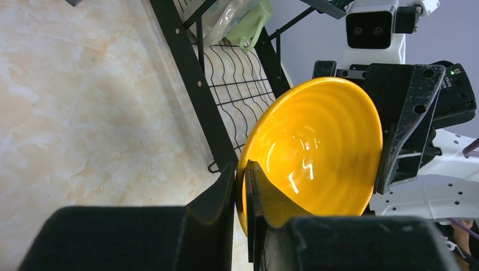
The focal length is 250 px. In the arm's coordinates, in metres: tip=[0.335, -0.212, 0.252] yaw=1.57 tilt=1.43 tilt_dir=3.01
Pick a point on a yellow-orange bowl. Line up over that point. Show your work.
Yellow-orange bowl: at (313, 145)
Where the gripper would land: (111, 218)
Offset right in the image ≈ 0.066 m
Offset up in the image ≈ 0.033 m
Image right, in the arm's axes = (cos(yaw), sin(yaw)) = (cos(1.57), sin(1.57)) = (0.001, 1.000)
Image up, in the arm's axes = (-sin(yaw), cos(yaw)) = (-1.000, 0.001)
Move = offset right · image right + offset up · image up = 0.066 · (0.001, 1.000) + 0.033 · (-1.000, 0.001) = (-0.033, 0.066) m
Target = tip + move = (0.335, -0.212) + (-0.033, 0.066) = (0.302, -0.146) m
Distance to move = √((-0.033)² + 0.066²) = 0.074 m
Already lined up (within 0.02 m)? 0.074 ≥ 0.02, so no
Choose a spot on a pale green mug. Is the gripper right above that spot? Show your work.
Pale green mug: at (245, 31)
Where the gripper would land: (111, 218)
Offset right in the image ≈ 0.146 m
Offset up in the image ≈ 0.397 m
Image right, in the arm's axes = (cos(yaw), sin(yaw)) = (cos(1.57), sin(1.57)) = (0.001, 1.000)
Image up, in the arm's axes = (-sin(yaw), cos(yaw)) = (-1.000, 0.001)
Move = offset right · image right + offset up · image up = 0.146 · (0.001, 1.000) + 0.397 · (-1.000, 0.001) = (-0.397, 0.146) m
Target = tip + move = (0.335, -0.212) + (-0.397, 0.146) = (-0.062, -0.066) m
Distance to move = √((-0.397)² + 0.146²) = 0.423 m
Lined up (within 0.02 m)? 0.423 ≥ 0.02, so no
